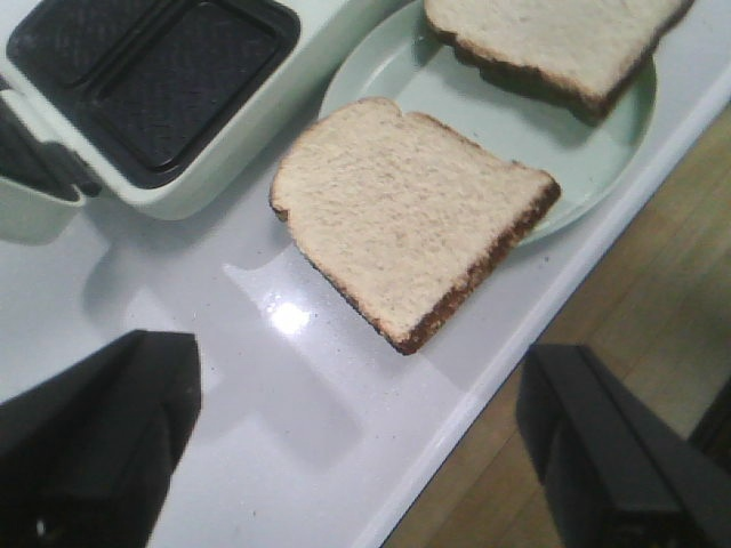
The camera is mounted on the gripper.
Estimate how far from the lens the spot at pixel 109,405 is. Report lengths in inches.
around 3.3 in
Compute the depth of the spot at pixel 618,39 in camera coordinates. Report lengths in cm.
around 27.4 cm
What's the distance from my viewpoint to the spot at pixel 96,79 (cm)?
around 37.8 cm
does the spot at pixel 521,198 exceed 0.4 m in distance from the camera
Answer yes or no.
no
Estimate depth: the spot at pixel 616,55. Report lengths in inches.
around 10.7 in
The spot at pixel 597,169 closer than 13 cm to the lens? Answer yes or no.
no
